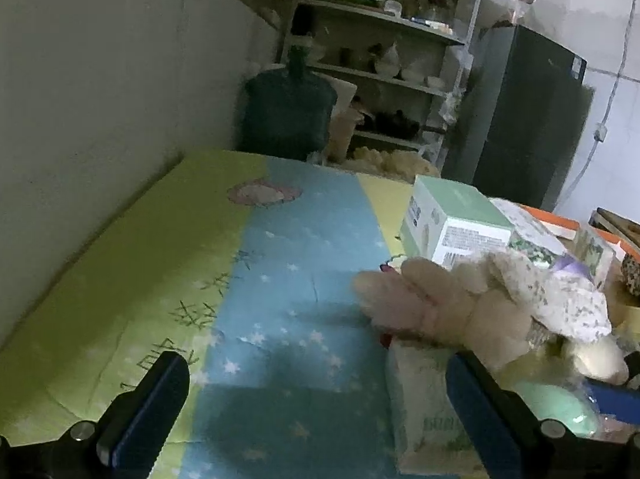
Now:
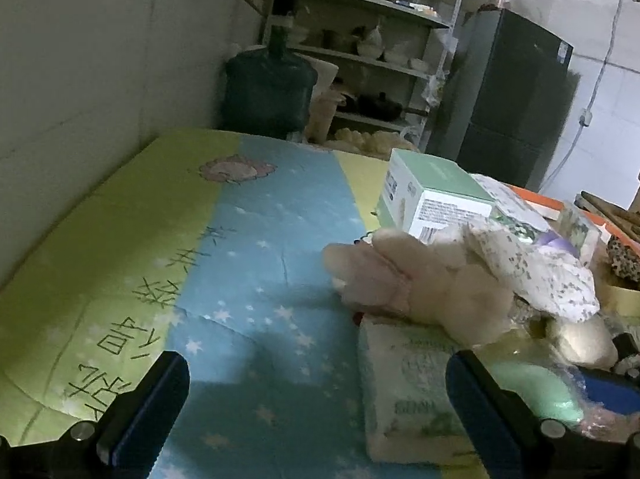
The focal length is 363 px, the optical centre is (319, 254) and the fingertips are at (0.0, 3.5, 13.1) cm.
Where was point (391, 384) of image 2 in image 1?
[419, 403]
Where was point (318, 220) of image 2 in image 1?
[344, 244]
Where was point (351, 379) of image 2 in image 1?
[380, 398]
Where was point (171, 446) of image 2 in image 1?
[212, 459]
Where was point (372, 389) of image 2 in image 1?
[402, 409]
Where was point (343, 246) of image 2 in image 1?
[372, 273]
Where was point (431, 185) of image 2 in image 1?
[454, 212]
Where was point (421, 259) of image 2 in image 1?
[446, 285]
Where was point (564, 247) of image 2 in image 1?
[579, 271]
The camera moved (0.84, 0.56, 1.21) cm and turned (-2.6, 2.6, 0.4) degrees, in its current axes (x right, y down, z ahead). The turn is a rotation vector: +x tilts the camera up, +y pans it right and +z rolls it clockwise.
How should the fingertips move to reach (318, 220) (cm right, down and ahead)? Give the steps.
In image 1: (344, 244)
Lens distortion: small
With the camera's turn undone = (344, 244) rotated by (2.6, -2.6, -0.4) degrees = (327, 227)
Shift in x = 327 - 318 = 9 px, too small to triangulate
Depth: about 30.2 cm
Right of the camera = (x - centre x) * depth / focal length = (318 - 319) * 30.2 / 363 = -0.1 cm
Down from the camera = (y - centre y) * depth / focal length = (220 - 254) * 30.2 / 363 = -2.8 cm
Offset = (right, down, depth) - fingertips = (-0.1, -2.8, 30.2) - (0.0, 3.5, 13.1) = (-0.1, -6.3, 17.1) cm
Between the fingers? no
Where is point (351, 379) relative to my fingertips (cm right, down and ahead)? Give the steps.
In image 1: (380, 398)
Lens distortion: too large to triangulate
Depth: about 17.2 cm
Right of the camera: about 1.6 cm
Down from the camera: about 6.2 cm
Offset = (right, down, depth) - fingertips = (1.6, 6.2, 17.2) - (0.0, 3.5, 13.1) = (1.6, 2.7, 4.1) cm
Between the fingers? no
